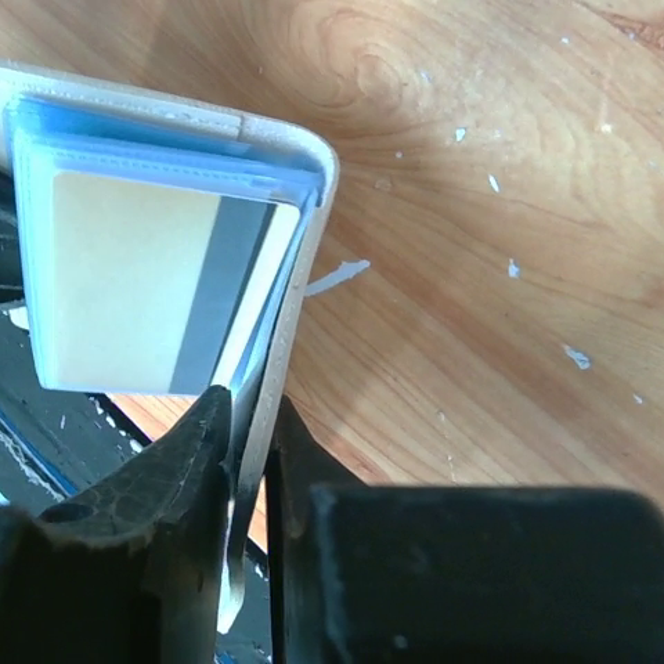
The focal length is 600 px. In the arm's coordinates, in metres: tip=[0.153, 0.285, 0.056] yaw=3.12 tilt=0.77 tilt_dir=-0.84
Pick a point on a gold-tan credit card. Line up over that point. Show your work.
Gold-tan credit card: pixel (119, 291)
Spot straight below the gripper: (329, 348)
Offset right in the image ≈ -0.033 m
Offset up in the image ≈ 0.025 m
Image right, in the arm's axes = (cos(yaw), sin(yaw)) = (cos(3.12), sin(3.12)) = (-1.000, 0.022)
Image up, in the arm's axes = (-sin(yaw), cos(yaw)) = (-0.022, -1.000)
Move = offset right * image right + offset up * image up = -0.033 * (-1.000, 0.022) + 0.025 * (-0.022, -1.000) = (0.032, -0.026) m
Target = tip + move = (0.153, 0.285) + (0.032, -0.026) = (0.185, 0.259) m
Length of the move = sqrt(0.032^2 + (-0.026)^2) = 0.041 m
Lined up before the move (within 0.02 m)? 0.041 >= 0.02, so no
